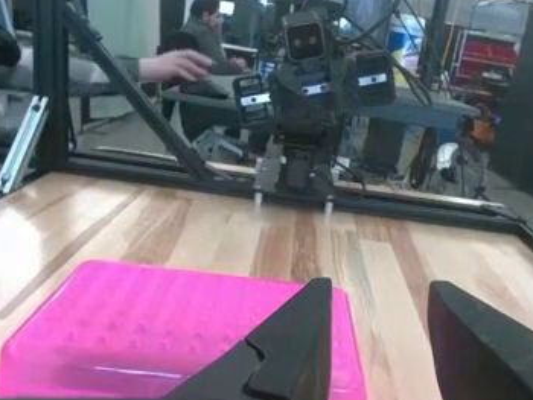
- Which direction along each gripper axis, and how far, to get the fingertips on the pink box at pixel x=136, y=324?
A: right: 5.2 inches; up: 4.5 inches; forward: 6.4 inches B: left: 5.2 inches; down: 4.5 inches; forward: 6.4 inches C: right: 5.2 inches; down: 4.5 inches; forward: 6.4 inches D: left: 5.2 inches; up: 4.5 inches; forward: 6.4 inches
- B
